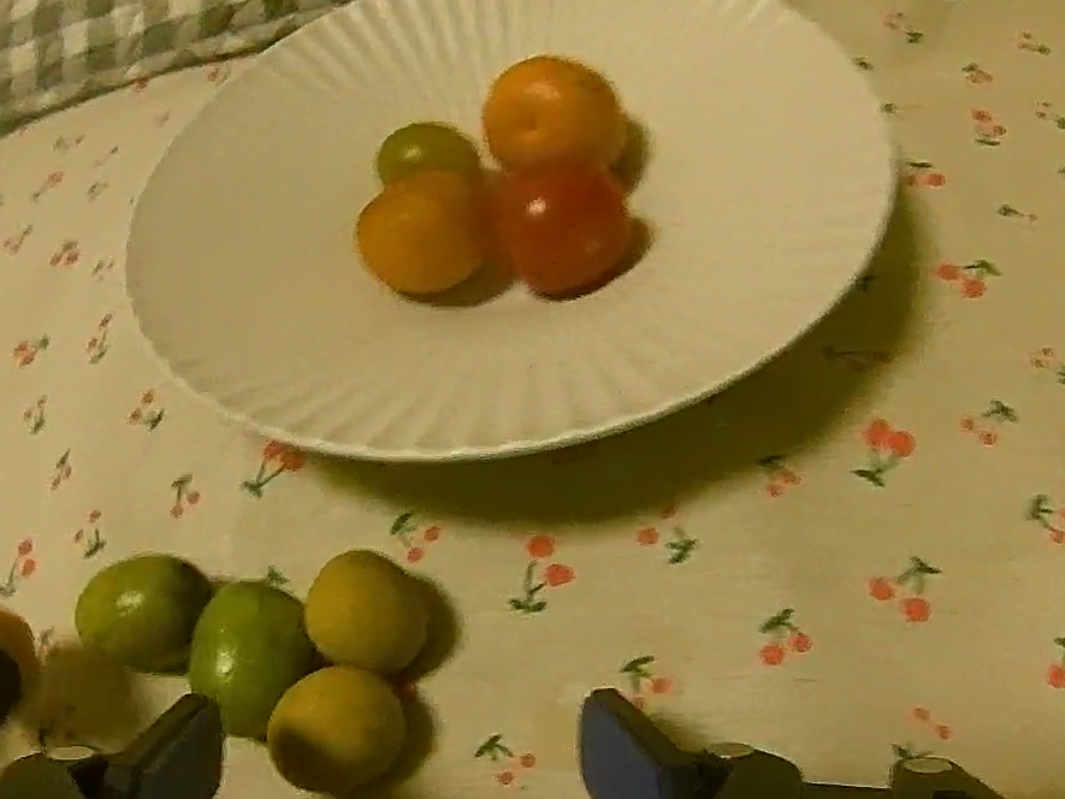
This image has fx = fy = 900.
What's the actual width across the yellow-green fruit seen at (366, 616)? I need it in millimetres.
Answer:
27 millimetres.
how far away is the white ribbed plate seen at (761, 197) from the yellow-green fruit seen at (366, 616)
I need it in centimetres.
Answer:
14.8 centimetres.
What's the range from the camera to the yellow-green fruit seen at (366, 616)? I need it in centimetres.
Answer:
18.7 centimetres.
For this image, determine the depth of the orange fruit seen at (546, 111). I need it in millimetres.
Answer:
232 millimetres.
